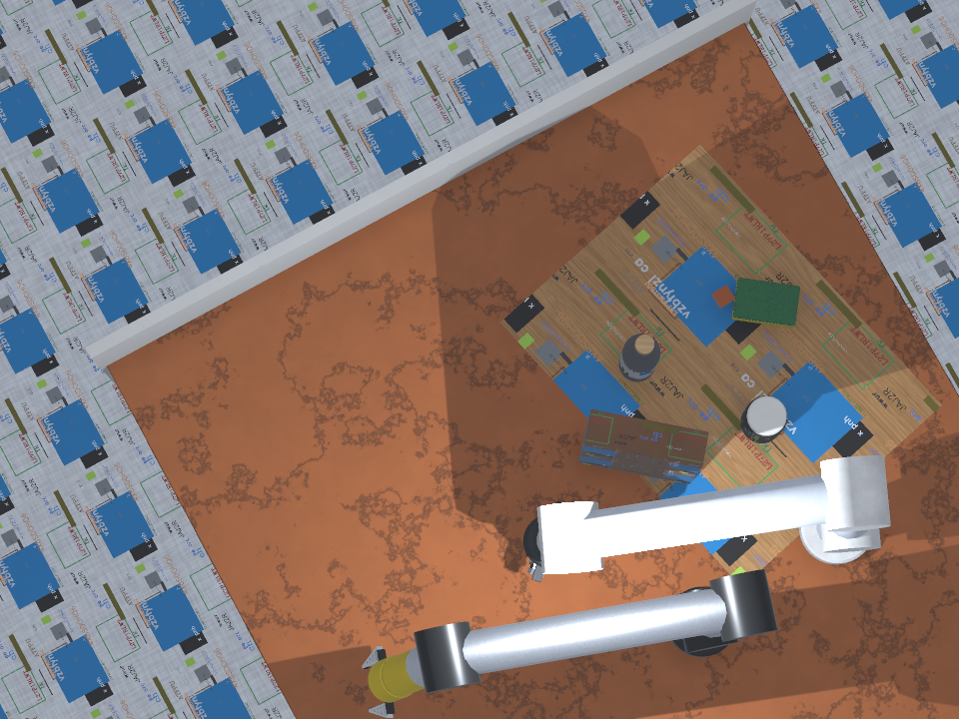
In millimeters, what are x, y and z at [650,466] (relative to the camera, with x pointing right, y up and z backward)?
(270, -169, -4746)

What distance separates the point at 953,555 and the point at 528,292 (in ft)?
2.664

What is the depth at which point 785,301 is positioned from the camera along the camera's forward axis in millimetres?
4902

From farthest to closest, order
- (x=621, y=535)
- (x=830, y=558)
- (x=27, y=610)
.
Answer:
(x=27, y=610), (x=830, y=558), (x=621, y=535)

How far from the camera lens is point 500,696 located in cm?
484.5

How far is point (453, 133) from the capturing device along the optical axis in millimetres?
5783

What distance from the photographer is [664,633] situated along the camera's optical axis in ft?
14.715

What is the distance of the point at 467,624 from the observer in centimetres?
452.1

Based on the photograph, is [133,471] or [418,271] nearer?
[418,271]

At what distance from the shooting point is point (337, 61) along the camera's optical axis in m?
5.802

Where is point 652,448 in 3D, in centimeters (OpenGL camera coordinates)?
(26.5, -13.7, -460.2)

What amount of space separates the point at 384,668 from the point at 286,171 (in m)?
1.429

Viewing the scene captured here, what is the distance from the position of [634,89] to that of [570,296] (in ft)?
1.191

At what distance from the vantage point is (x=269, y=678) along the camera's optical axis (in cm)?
564.2

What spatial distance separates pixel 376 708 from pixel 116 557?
1.110m

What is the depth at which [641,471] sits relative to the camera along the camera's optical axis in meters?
4.843

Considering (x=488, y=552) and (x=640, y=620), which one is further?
(x=488, y=552)
